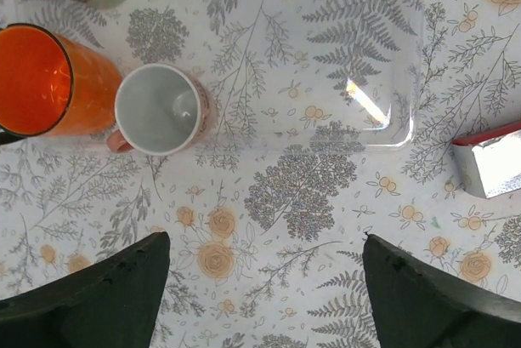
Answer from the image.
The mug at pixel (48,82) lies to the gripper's left.
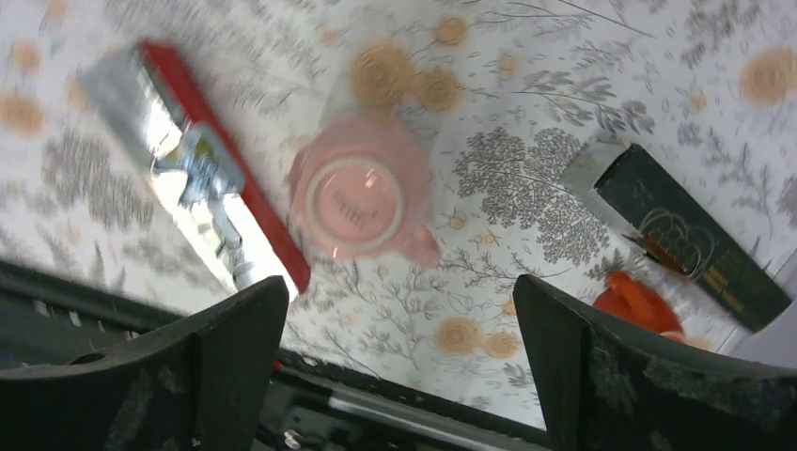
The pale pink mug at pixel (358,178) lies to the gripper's left.
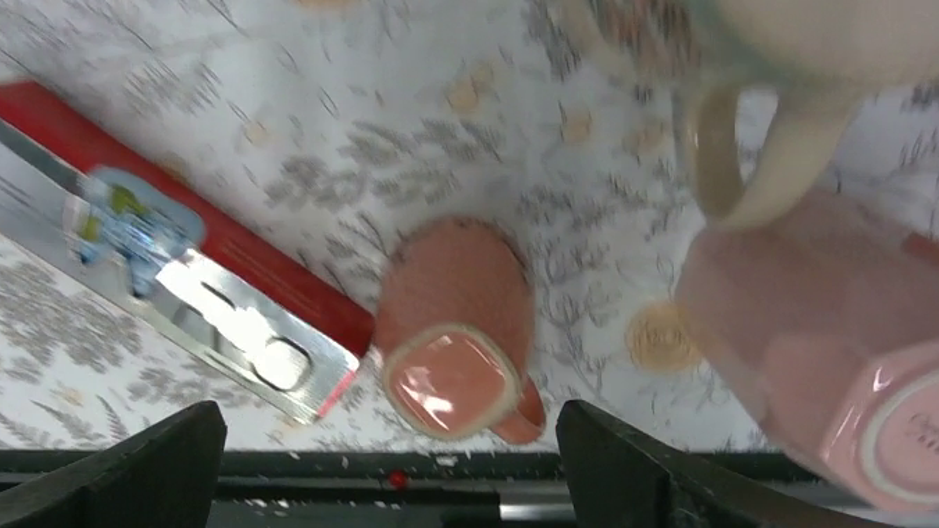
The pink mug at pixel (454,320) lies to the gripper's right.
